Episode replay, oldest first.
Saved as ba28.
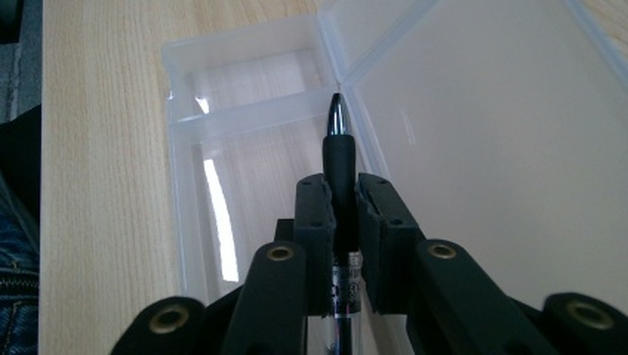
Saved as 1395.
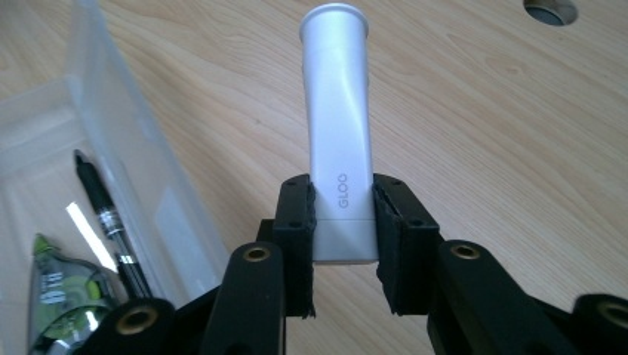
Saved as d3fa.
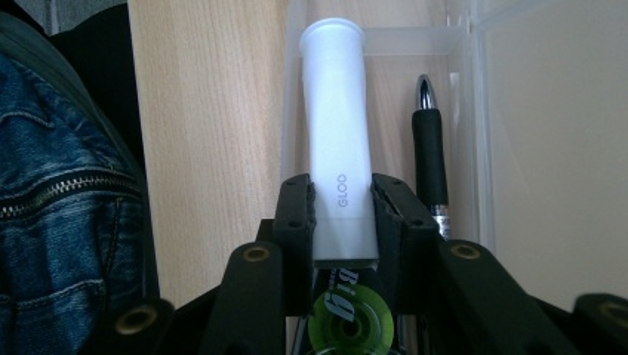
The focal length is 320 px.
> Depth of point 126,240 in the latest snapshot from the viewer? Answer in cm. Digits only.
17.5
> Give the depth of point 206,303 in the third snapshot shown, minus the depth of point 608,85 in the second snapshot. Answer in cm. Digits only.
-19.8
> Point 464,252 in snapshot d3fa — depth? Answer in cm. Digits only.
6.8
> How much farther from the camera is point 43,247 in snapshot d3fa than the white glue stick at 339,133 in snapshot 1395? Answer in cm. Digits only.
5.4
